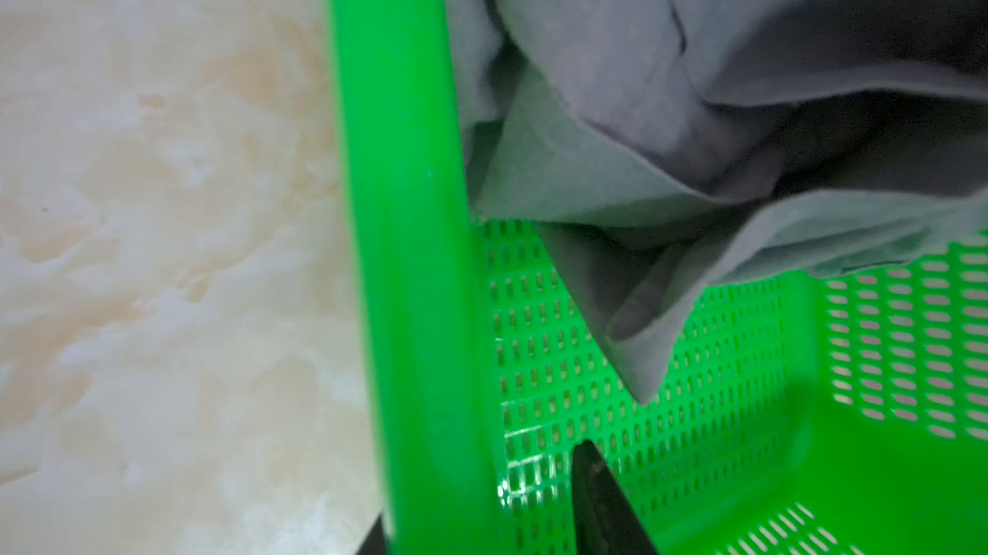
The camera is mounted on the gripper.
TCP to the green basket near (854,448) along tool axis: 6.2cm
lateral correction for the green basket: 16.2cm right
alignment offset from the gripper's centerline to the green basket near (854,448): 16.2cm right; 7.8cm down
